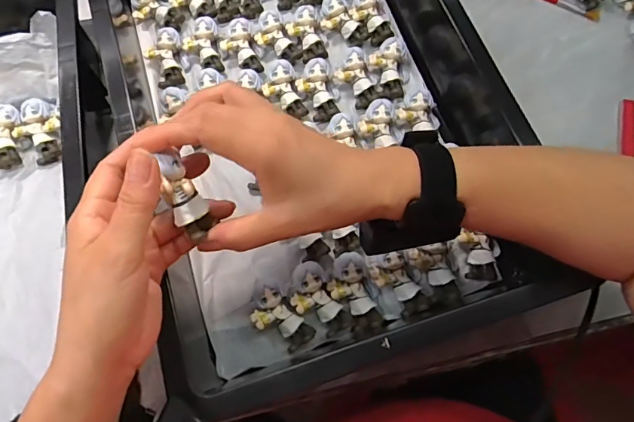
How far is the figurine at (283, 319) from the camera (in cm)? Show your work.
Endpoints: (256, 299), (314, 338)
Physical size ≈ 5.7 cm
Apparent size = √((314 − 256)² + (338 − 299)²) = 70 px
Focal length ≈ 440 px
Distance from the camera = focal length × physical size ÷ apparent size = 440 × 5.7 ÷ 70 = 35.8 cm
